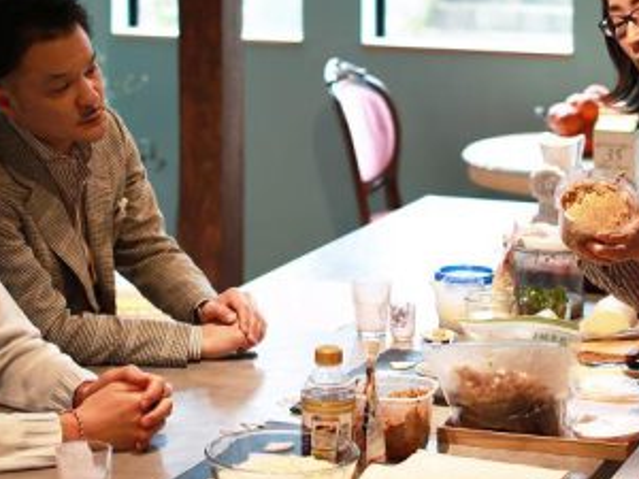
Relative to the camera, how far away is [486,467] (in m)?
2.49

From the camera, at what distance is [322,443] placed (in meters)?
2.49

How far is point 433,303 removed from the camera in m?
3.71

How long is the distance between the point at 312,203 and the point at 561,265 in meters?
4.22

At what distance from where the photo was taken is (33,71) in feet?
10.1

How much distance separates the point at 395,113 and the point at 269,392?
379 cm

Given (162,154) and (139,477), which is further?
(162,154)

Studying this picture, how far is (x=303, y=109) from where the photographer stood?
24.6ft

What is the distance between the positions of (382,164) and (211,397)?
3.71 meters

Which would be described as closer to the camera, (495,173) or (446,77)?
(495,173)

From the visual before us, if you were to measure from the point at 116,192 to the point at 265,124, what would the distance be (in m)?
4.23

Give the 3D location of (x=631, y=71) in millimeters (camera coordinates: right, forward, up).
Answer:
(524, 3190, 282)

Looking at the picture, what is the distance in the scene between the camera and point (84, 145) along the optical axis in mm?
3249

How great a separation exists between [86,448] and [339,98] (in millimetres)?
4134

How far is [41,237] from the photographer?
124 inches

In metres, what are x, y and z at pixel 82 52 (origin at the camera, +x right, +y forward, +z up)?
(-0.39, 3.11, 0.31)

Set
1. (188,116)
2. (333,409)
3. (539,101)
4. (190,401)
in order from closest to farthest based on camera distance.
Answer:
1. (333,409)
2. (190,401)
3. (188,116)
4. (539,101)

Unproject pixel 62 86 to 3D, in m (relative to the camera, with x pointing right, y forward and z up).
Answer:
(-0.42, 3.09, 0.25)

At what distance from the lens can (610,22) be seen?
3.08 meters

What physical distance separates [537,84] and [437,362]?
4422mm

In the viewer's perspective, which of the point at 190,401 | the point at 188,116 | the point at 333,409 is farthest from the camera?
the point at 188,116

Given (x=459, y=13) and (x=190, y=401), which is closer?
(x=190, y=401)

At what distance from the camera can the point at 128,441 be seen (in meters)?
2.66
